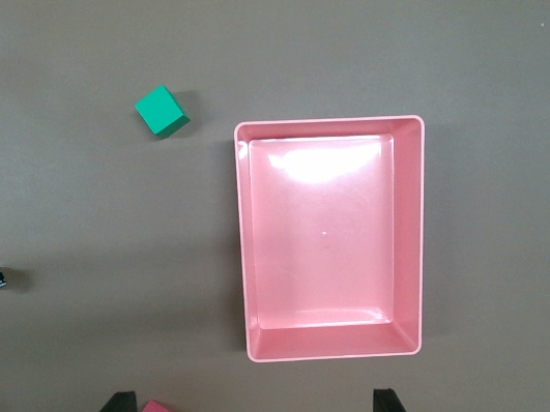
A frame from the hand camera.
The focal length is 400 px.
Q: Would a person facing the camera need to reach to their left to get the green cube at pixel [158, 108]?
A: no
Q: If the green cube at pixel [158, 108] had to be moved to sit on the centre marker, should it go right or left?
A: right
